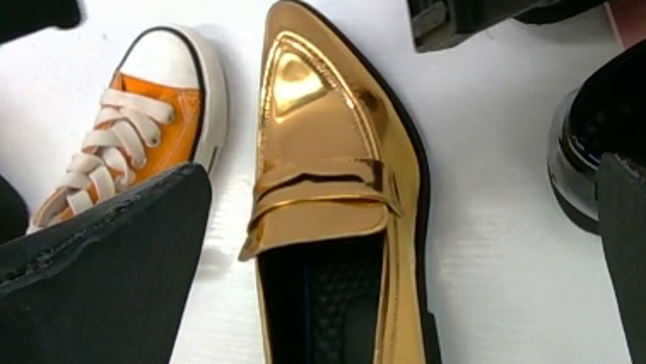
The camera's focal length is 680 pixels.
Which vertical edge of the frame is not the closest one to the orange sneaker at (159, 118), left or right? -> right
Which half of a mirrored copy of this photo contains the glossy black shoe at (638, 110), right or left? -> left
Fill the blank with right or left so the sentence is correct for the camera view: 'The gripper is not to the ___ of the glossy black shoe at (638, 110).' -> right
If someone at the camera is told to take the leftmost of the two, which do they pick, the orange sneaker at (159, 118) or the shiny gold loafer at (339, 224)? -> the orange sneaker
